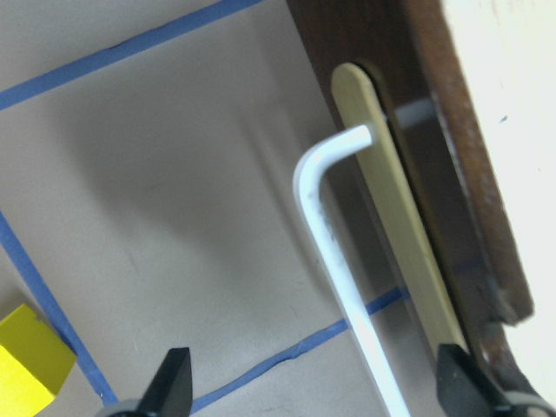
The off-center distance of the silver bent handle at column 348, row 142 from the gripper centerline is 12 mm right.
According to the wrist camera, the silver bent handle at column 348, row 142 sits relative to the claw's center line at 83 mm up.
